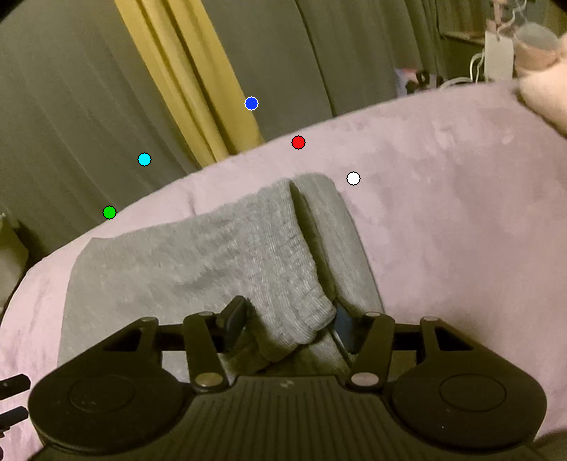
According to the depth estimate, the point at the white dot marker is 33 cm from the camera.
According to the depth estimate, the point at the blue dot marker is 99 cm from the camera.
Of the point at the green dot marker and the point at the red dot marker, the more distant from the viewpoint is the point at the green dot marker.
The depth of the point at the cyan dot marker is 103 cm.
